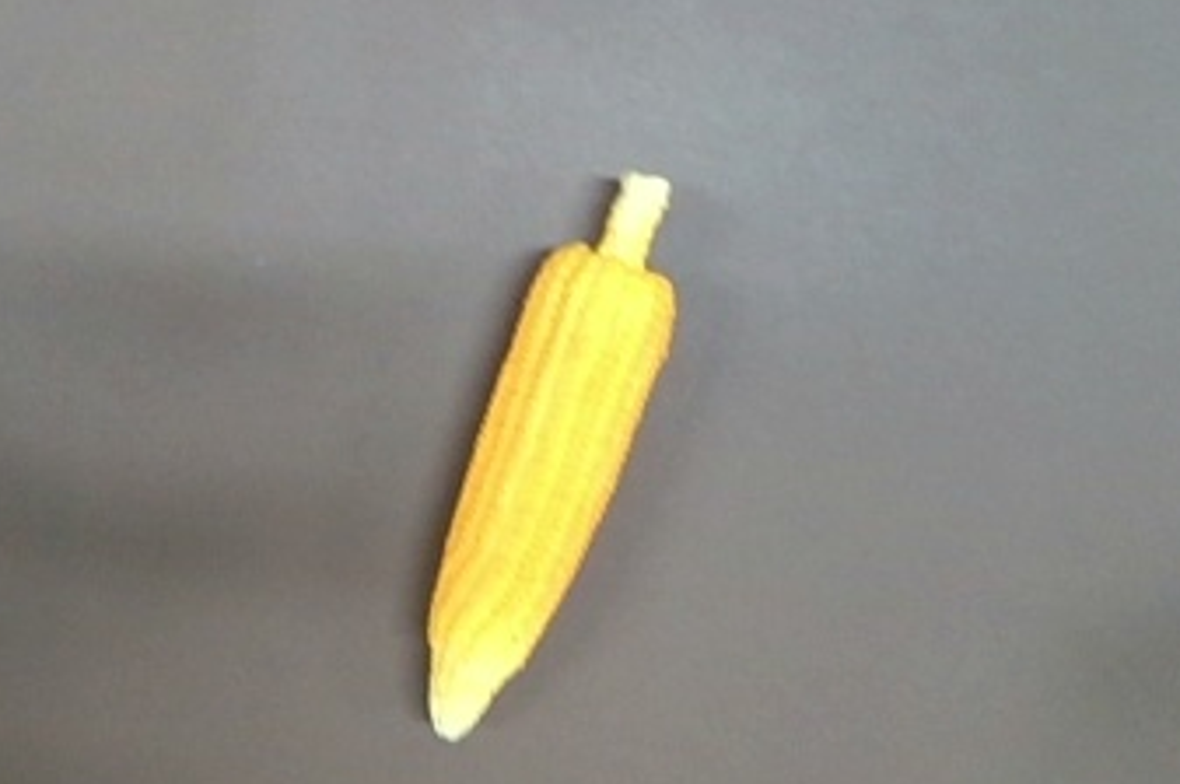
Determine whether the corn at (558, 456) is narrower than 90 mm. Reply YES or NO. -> YES
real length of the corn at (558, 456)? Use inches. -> 8.3 in.
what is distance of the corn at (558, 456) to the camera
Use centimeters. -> It's about 45.3 cm away.
